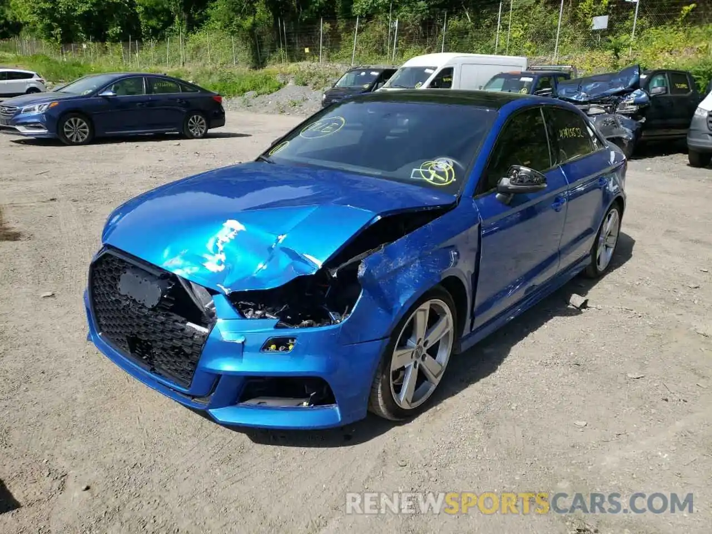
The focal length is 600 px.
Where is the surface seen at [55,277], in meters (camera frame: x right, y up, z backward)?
(-2.54, -0.09, -5.04)

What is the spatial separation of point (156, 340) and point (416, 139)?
6.84ft

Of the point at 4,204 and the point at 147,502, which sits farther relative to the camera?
the point at 4,204

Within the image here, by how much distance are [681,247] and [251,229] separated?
5.38 meters

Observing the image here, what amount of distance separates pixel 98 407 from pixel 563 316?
3395mm

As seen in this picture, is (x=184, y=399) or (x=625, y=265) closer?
(x=184, y=399)

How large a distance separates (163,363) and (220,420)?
409 millimetres

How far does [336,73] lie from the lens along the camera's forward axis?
29.7 m

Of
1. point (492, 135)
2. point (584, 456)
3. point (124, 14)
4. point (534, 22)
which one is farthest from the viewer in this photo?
point (124, 14)

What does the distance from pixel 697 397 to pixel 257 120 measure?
1914 centimetres

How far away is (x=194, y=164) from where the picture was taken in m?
10.4

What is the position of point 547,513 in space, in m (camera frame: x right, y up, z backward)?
(0.84, -1.08, -2.60)

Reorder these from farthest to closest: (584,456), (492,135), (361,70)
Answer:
(361,70) > (492,135) > (584,456)

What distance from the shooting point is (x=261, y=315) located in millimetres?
2686

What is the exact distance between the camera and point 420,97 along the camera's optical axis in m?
4.34

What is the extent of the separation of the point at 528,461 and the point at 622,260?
12.5 ft

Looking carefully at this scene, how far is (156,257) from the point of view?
9.32 ft

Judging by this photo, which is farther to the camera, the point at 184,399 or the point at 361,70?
the point at 361,70

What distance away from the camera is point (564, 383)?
3.67m

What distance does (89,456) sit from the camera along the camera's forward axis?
2.83 meters

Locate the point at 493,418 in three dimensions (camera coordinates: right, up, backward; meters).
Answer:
(0.75, -0.83, -3.27)

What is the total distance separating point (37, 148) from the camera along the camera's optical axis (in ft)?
39.0

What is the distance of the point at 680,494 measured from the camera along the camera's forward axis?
108 inches
